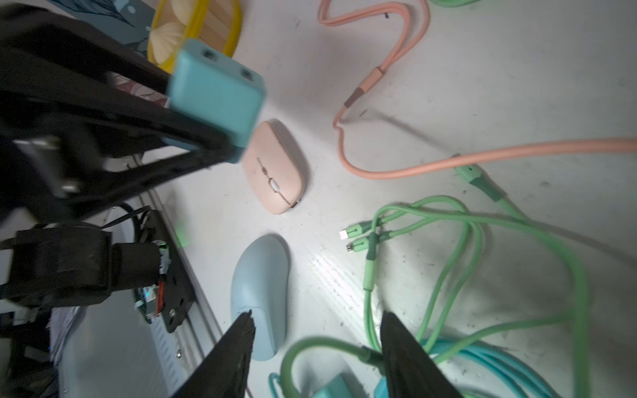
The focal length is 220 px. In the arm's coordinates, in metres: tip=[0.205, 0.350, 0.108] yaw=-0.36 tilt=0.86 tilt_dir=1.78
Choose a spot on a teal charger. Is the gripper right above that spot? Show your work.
Teal charger: at (215, 90)
Where the gripper would land: (385, 291)
Error right in the picture ≈ -0.033 m
Error up in the picture ≈ 0.096 m
Picture right, in the arm's axes = (cos(yaw), sin(yaw)) = (cos(-0.36), sin(-0.36)) = (0.936, -0.352)
Picture up, in the arm's axes = (-sin(yaw), cos(yaw)) = (0.352, 0.936)
Move = error right · picture right + error up · picture up = -0.033 · (0.936, -0.352) + 0.096 · (0.352, 0.936) = (0.003, 0.101) m
New position = tip + move = (0.205, 0.350) + (0.003, 0.101) = (0.208, 0.451) m
Distance to move = √(0.003² + 0.101²) = 0.101 m
Lined up (within 0.02 m)? 0.101 ≥ 0.02, so no
